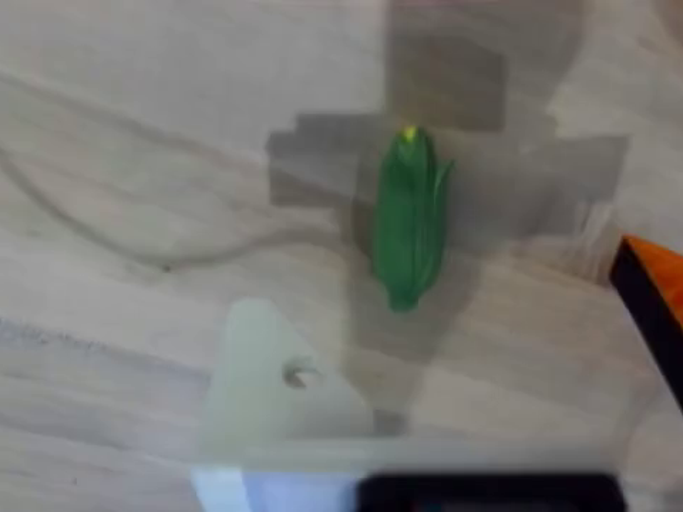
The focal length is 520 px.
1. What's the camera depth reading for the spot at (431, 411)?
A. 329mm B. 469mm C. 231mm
A
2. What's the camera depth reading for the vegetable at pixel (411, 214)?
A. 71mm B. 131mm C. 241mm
C
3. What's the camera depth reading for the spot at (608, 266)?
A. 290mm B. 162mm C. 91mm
A
